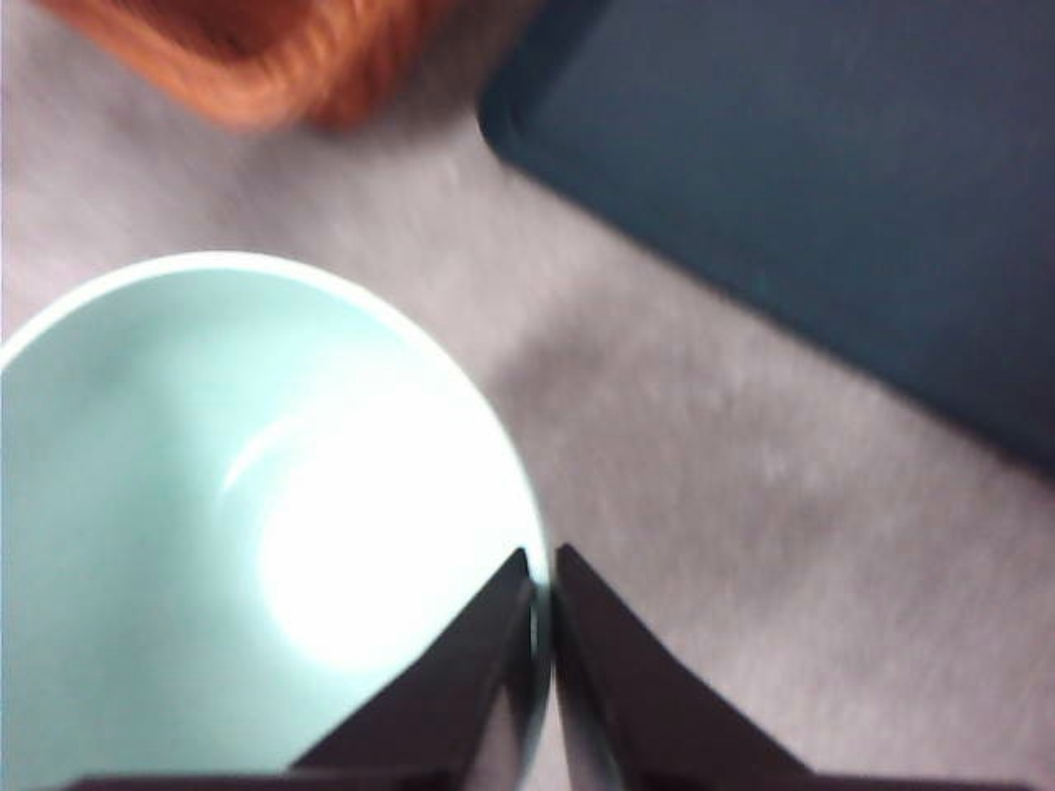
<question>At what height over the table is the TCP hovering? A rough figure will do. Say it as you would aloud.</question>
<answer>Twelve centimetres.</answer>
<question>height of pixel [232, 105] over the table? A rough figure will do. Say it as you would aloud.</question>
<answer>Six centimetres.</answer>
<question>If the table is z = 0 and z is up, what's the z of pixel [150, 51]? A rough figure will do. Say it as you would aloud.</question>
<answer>Six centimetres.</answer>
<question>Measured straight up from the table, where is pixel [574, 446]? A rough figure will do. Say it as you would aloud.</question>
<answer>Zero centimetres.</answer>
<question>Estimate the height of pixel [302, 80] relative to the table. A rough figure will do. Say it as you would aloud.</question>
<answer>Six centimetres.</answer>
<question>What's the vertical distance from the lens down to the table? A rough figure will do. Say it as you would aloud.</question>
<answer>Twenty-four centimetres.</answer>
